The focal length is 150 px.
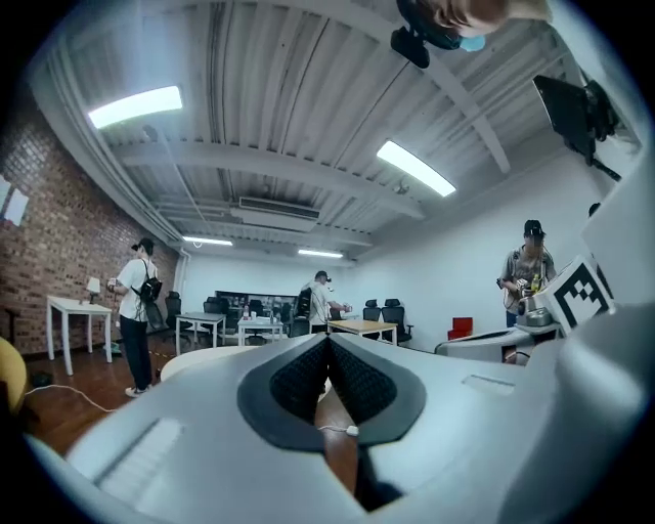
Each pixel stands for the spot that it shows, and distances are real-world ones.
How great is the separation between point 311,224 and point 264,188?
44.07 inches

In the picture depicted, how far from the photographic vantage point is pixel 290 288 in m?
4.80

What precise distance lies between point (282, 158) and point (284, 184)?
64.4cm

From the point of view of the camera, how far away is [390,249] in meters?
3.74

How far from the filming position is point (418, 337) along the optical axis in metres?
2.72

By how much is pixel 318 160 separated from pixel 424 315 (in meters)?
3.33

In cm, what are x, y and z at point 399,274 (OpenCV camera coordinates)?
(166.8, 38.6, 340.7)

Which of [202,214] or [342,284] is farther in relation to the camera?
[342,284]

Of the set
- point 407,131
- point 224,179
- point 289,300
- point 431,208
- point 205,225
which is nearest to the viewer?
point 407,131

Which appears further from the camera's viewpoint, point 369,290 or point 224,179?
point 369,290

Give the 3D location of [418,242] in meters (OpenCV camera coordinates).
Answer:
(1.894, -0.343, 2.982)

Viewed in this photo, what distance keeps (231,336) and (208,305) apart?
1134mm

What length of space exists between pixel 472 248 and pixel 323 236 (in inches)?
119.83

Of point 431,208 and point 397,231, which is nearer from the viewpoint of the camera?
point 431,208

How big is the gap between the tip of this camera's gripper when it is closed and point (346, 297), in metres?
5.42

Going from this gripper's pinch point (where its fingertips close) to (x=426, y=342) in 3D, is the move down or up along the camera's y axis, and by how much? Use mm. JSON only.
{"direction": "down", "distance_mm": 1605}

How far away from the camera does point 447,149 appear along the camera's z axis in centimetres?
151.6

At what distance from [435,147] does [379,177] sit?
931mm

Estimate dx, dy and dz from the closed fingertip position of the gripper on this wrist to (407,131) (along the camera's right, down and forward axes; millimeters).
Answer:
(937, -1560, 1296)

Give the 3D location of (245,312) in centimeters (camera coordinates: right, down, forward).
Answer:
(-151.0, 99.3, 253.6)

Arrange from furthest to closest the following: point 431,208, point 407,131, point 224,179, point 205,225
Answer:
point 205,225
point 431,208
point 224,179
point 407,131

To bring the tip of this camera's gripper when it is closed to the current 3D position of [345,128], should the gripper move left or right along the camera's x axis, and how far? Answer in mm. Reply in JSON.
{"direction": "right", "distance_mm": 191}

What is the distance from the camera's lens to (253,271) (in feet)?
14.48

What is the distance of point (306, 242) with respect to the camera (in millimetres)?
4812

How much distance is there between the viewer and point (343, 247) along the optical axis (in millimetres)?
5181

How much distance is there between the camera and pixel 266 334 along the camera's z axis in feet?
14.21

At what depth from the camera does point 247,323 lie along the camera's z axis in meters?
2.38
